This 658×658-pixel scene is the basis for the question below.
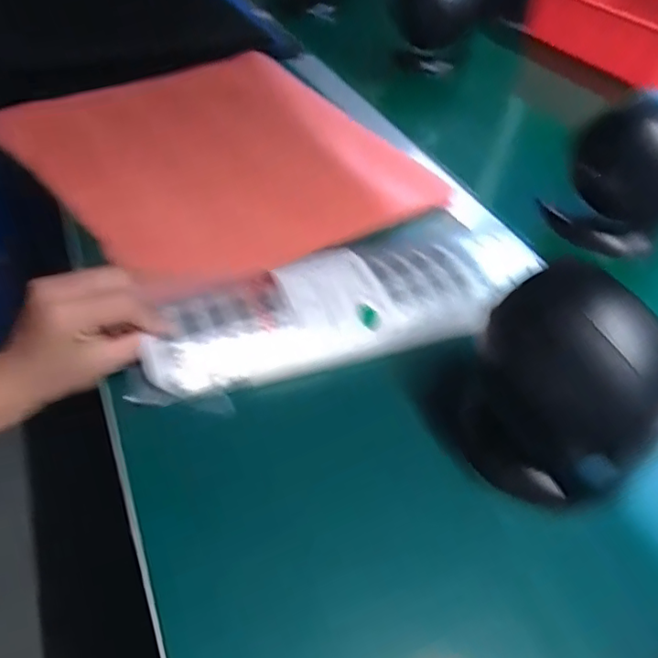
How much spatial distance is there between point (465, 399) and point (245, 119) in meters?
0.602

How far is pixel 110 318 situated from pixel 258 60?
53.6 centimetres

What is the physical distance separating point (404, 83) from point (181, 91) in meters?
0.372

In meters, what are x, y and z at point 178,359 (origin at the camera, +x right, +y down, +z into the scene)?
(-0.104, 0.021, 0.389)

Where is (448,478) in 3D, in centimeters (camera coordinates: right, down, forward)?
(8.9, 11.1, 42.3)

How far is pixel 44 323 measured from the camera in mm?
350

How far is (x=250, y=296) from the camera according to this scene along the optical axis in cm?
42.1

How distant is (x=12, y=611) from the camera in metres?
0.602

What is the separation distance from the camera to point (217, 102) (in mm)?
779

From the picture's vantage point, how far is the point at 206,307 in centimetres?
41.2

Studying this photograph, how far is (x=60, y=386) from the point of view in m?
0.372

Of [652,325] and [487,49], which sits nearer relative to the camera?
[652,325]

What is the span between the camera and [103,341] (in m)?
0.368

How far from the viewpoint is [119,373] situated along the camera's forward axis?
38.4cm

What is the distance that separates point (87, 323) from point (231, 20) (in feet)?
2.242

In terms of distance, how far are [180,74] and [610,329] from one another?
63.0 centimetres

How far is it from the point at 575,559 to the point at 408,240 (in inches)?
11.44

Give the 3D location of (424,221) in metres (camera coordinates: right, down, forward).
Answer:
(0.088, -0.100, 0.524)

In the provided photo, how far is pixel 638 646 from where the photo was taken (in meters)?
0.395

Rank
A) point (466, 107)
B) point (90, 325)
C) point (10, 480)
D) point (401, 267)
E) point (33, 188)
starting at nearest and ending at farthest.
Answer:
point (90, 325)
point (401, 267)
point (10, 480)
point (466, 107)
point (33, 188)

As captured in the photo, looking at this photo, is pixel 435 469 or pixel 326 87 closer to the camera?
pixel 435 469

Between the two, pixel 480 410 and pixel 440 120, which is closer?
pixel 480 410

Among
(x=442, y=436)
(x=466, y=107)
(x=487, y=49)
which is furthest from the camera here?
(x=466, y=107)
